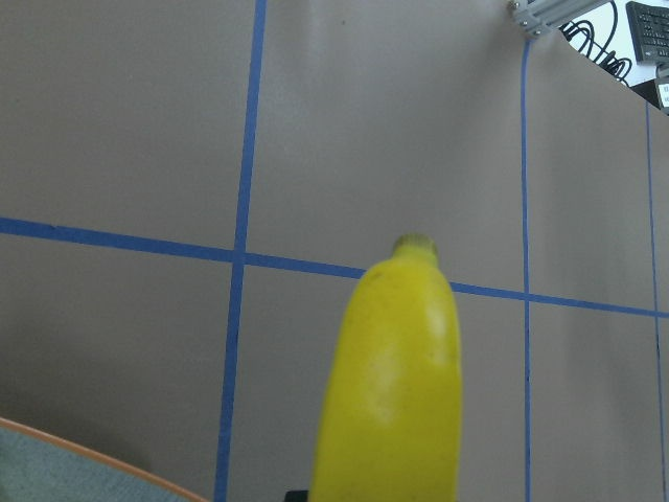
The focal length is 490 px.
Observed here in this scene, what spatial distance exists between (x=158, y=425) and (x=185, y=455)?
0.105 ft

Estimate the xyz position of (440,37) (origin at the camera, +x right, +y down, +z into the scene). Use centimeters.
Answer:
(12.8, -26.0, 58.5)

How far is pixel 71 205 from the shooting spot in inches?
13.24

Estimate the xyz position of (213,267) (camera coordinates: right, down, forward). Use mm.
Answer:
(-97, 11, 391)

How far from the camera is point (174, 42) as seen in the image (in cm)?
39.1

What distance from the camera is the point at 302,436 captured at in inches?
16.58

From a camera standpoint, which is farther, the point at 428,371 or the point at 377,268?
the point at 377,268

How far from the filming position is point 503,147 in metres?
0.64

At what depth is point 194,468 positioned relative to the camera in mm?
365

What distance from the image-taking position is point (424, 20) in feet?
1.88

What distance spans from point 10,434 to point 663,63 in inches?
59.61

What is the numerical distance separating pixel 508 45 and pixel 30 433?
0.69 m

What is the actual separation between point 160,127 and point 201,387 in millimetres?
205

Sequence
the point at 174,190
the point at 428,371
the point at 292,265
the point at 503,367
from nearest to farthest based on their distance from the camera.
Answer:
the point at 428,371 < the point at 174,190 < the point at 292,265 < the point at 503,367

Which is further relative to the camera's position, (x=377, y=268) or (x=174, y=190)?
(x=174, y=190)

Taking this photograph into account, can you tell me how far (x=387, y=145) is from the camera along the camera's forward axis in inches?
20.29

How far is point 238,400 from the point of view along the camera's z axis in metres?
0.39

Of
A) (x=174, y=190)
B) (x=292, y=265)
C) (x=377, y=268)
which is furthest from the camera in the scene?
(x=292, y=265)

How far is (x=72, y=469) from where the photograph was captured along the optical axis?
0.27 metres

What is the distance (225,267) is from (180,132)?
113 millimetres

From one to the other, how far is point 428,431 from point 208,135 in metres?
0.34

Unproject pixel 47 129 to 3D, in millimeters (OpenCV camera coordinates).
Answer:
(-197, -85, 332)

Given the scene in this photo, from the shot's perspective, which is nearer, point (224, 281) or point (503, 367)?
point (224, 281)
